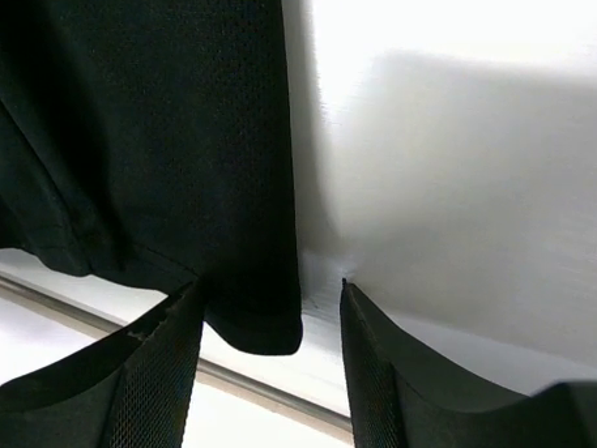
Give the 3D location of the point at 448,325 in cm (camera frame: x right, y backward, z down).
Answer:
(4.0, -13.8, 2.7)

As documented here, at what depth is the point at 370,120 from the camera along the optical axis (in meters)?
0.112

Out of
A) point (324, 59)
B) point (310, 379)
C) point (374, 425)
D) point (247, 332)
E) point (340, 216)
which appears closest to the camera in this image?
point (374, 425)

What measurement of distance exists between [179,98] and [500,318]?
9.7cm

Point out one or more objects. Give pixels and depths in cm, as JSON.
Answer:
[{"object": "black cloth", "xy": [123, 75], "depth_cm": 13.1}]

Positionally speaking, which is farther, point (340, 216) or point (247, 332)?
point (247, 332)

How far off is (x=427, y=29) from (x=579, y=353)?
8.5 centimetres

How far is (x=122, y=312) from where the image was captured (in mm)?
215

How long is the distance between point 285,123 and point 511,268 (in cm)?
6.2

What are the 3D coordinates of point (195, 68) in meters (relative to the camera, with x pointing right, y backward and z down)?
(-0.024, -0.119, -0.036)

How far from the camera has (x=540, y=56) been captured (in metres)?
0.091

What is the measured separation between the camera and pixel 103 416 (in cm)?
7.1

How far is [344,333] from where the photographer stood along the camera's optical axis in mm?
132

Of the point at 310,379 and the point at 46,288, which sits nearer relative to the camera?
the point at 310,379

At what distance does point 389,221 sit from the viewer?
0.414 ft

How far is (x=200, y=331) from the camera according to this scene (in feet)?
0.471

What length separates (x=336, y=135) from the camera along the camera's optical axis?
118mm

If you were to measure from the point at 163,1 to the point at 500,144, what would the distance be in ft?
0.257
